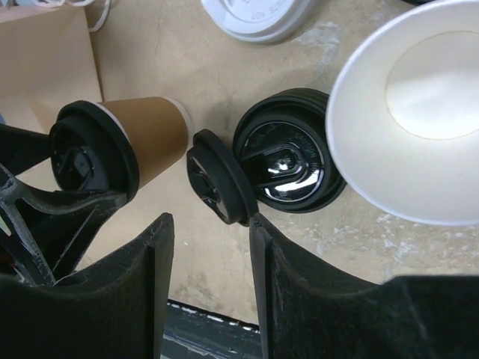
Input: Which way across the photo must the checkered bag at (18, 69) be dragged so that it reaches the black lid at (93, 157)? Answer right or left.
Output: right
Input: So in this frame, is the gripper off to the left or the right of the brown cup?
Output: right
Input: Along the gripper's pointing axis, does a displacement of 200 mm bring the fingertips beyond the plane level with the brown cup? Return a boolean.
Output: true
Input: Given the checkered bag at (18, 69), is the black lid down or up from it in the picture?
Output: down
